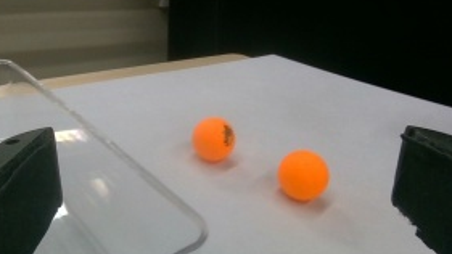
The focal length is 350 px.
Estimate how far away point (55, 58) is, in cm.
157.3
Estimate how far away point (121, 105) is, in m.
0.42
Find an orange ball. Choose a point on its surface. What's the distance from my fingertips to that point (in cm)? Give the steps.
Where the fingertips would meet: at (221, 140), depth ≈ 11.4 cm
Orange ball: at (213, 137), depth ≈ 30.8 cm
Forward = object depth - fingertip depth = 30.8 - 11.4 = 19.4 cm
Right of the fingertips ≈ 0.9 cm
Down from the fingertips ≈ 1.0 cm
Total distance = √(forward² + right² + down²) = √(19.4² + 0.9² + 1.0²) = 19.4 cm
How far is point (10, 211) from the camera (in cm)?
6.5
